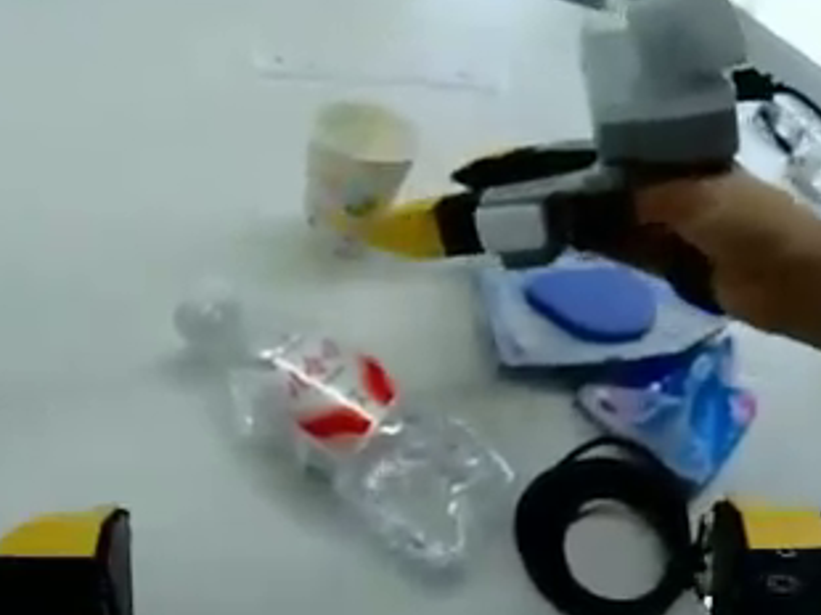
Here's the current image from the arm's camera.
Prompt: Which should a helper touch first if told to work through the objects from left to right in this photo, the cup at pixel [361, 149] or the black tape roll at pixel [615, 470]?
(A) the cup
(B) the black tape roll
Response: A

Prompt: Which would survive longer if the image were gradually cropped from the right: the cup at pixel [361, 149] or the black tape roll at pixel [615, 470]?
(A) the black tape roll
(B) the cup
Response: B

